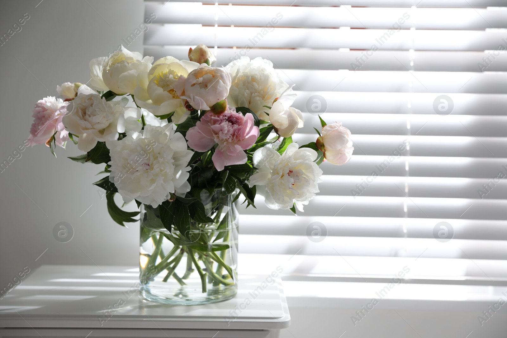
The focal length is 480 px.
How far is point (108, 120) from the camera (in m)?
0.70
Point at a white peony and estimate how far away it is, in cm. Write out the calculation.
Pixel: (150, 164)
Edge pixels: (111, 181), (190, 150)
Size in pixels = sqrt((190 - 111)**2 + (181 - 150)**2) = 85 px
Physical size ~ 12.0 cm
Depth = focal length * physical size / size in pixels = 480 * 12.0 / 85 = 67.8 cm
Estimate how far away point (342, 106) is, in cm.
108.9
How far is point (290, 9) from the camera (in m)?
1.08
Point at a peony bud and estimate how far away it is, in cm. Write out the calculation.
Pixel: (336, 144)
Edge pixels: (329, 124), (342, 163)
Size in pixels = sqrt((342 - 329)**2 + (163 - 124)**2) = 41 px
Physical size ~ 6.5 cm
Depth = focal length * physical size / size in pixels = 480 * 6.5 / 41 = 76.1 cm
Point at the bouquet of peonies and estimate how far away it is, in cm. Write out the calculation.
Pixel: (189, 136)
Edge pixels: (34, 113), (349, 156)
Size in pixels = sqrt((349 - 34)**2 + (156 - 113)**2) = 318 px
Physical size ~ 47.6 cm
Depth = focal length * physical size / size in pixels = 480 * 47.6 / 318 = 71.8 cm
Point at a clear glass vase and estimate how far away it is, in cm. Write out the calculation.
Pixel: (190, 256)
Edge pixels: (143, 297), (237, 214)
Size in pixels = sqrt((237 - 143)**2 + (297 - 214)**2) = 125 px
Physical size ~ 21.4 cm
Depth = focal length * physical size / size in pixels = 480 * 21.4 / 125 = 82.2 cm
